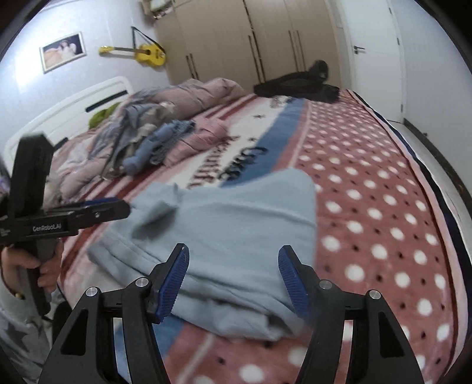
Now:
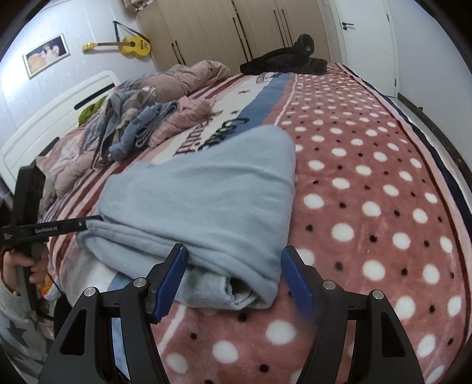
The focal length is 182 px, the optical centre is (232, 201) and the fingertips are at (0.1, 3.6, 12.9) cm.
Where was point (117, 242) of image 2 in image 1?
[134, 268]
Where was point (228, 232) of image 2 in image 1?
[261, 273]
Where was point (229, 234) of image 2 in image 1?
[263, 274]
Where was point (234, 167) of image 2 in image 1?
[264, 210]
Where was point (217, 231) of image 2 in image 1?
[250, 272]
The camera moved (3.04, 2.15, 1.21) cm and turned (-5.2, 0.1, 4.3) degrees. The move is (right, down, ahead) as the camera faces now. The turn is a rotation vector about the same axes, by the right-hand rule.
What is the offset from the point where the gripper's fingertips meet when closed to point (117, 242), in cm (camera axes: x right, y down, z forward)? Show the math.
Match in image 1: (134, 268)
Lens distortion: too large to triangulate
Depth by eye ≈ 17.5 cm
Right of the camera ≈ -13.1 cm
Down from the camera ≈ 4.8 cm
From the fingertips = (right, down, depth) - fingertips = (-13.1, 4.8, 17.5) - (0.1, 3.6, 12.9) = (-13.2, 1.2, 4.6) cm
Between the fingers? no
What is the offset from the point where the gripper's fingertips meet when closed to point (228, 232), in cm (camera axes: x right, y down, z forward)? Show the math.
Match in image 1: (261, 273)
Lens distortion: too large to triangulate
Depth by eye ≈ 11.9 cm
Right of the camera = (x - centre x) * depth / focal length = (228 - 232) * 11.9 / 182 = -0.3 cm
Down from the camera = (y - centre y) * depth / focal length = (232 - 201) * 11.9 / 182 = 2.0 cm
From the fingertips = (right, down, depth) - fingertips = (-0.3, 2.0, 11.9) - (0.1, 3.6, 12.9) = (-0.4, -1.6, -1.0) cm
Between the fingers? maybe
